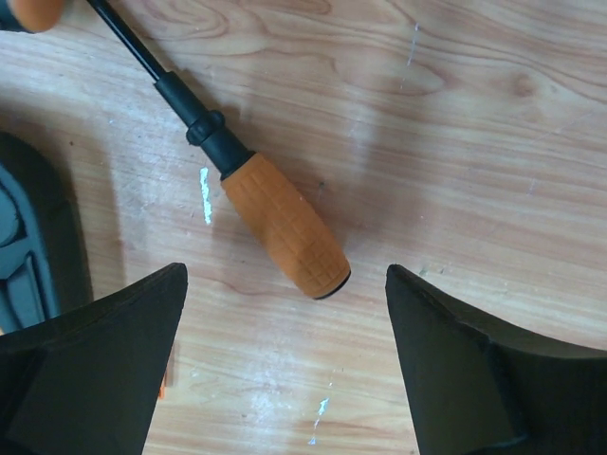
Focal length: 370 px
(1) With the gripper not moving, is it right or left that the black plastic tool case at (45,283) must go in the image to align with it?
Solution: Right
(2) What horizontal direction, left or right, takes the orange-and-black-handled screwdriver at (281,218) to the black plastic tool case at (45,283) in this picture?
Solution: Left
